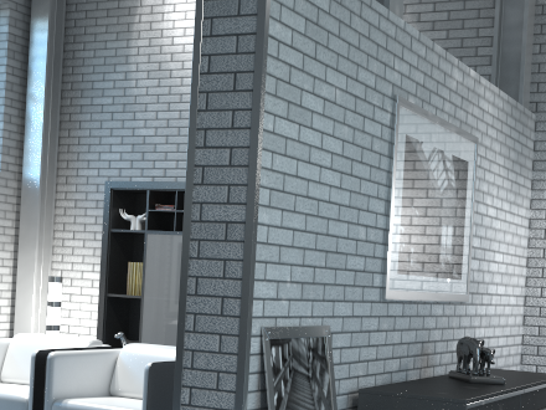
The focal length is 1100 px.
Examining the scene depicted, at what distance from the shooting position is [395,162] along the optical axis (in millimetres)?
5529

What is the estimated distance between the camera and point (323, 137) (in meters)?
4.77

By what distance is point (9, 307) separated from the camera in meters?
9.94

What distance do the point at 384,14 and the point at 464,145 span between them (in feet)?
4.86

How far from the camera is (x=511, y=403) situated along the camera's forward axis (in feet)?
18.7

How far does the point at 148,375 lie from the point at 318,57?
2335mm

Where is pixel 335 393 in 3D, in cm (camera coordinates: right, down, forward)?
(28, 83, 482)

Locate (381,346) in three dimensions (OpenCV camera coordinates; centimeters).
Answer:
(54, 71, 549)

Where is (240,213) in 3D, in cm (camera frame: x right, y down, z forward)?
(-13, 3, 422)

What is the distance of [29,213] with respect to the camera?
988 centimetres

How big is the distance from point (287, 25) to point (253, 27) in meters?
0.21

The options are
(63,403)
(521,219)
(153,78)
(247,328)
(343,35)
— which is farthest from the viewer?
(153,78)

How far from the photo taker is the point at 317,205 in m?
4.73

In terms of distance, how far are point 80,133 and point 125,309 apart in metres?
1.78

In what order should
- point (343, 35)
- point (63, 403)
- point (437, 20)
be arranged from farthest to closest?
1. point (437, 20)
2. point (63, 403)
3. point (343, 35)

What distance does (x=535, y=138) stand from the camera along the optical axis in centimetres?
829

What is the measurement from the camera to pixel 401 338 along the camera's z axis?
5.75 metres

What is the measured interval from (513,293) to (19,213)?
4625mm

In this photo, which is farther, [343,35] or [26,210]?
[26,210]

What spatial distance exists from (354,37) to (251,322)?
155cm

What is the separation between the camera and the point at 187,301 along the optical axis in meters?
4.28

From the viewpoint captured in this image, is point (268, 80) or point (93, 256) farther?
point (93, 256)

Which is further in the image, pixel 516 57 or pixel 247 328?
pixel 516 57
